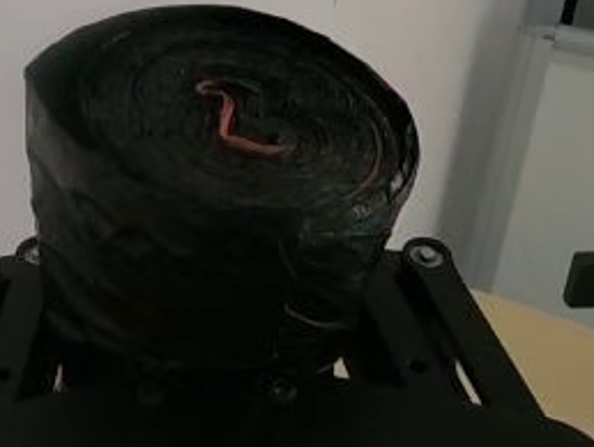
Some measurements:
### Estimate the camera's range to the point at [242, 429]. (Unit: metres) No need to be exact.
0.13 m

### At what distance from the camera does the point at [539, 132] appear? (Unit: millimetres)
988 mm

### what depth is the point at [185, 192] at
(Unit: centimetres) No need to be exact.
12 cm

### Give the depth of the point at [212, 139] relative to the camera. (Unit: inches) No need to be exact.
5 in

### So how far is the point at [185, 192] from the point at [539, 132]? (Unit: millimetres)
916 mm

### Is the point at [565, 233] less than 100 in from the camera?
Yes

